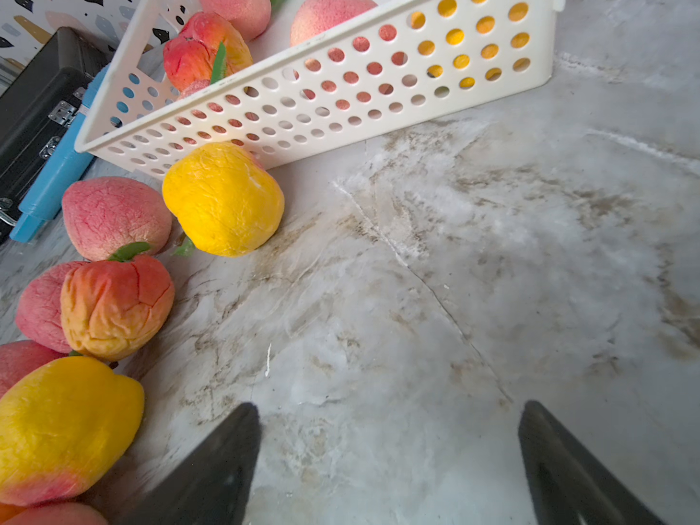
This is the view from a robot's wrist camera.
(1) A card covers exactly one half of the image, left or right. Which half must it be if the pink peach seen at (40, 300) is showing?
Solution: Right.
(2) Pushing it away from the image centre, which direction does the pink peach go: left or right?
Solution: Left.
